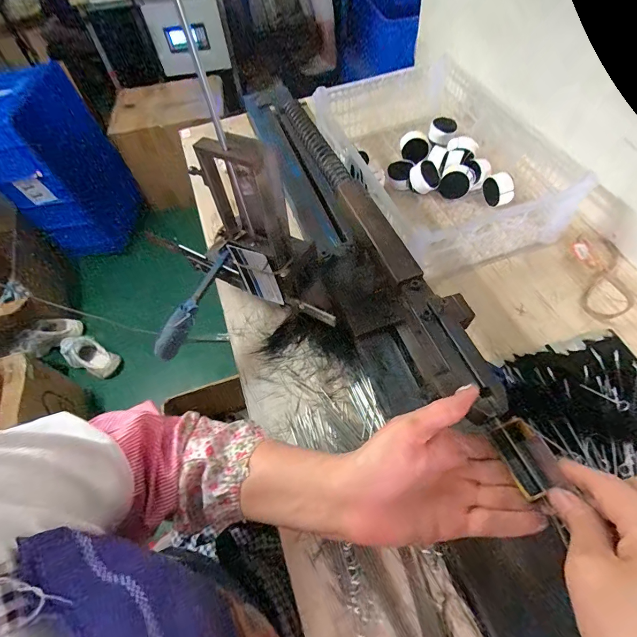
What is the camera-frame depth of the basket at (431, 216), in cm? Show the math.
Opposite edges: (307, 101), (596, 184)
Real size across the line of sight ≈ 51.8 cm
Size in pixels = √((596 - 307)² + (184 - 101)²) = 301 px
Focal length ≈ 350 px
Depth = focal length · real size / size in pixels = 350 · 51.8 / 301 = 60.2 cm
